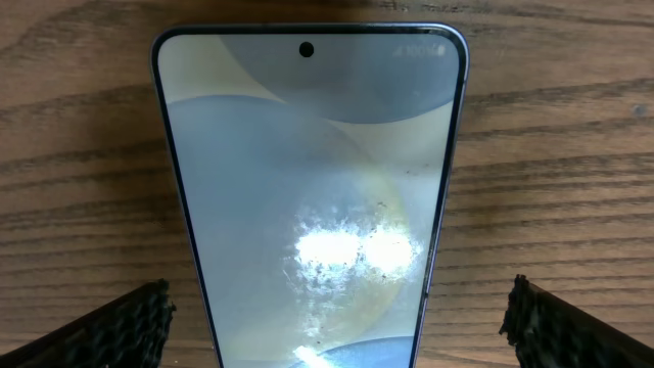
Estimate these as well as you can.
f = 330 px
distance left right from fingers to the phone near 312,107?
0.3 centimetres left or so.
According to the camera on the gripper, do we move up or down to point at the phone near 312,107?
Up, as the camera sees it.
